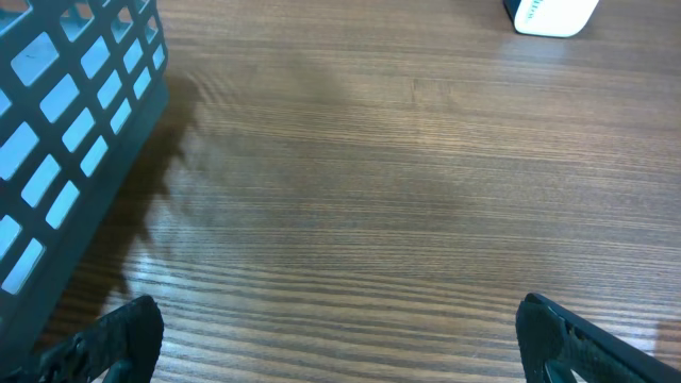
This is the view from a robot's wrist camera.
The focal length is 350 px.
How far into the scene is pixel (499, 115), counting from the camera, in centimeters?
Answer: 33.9 cm
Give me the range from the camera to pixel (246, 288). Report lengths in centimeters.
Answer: 22.4 cm
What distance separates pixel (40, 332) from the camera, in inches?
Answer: 7.6 in
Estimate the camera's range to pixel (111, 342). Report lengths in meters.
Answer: 0.073 m
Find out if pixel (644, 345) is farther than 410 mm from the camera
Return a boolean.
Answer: false
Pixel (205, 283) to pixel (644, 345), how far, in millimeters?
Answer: 284 mm
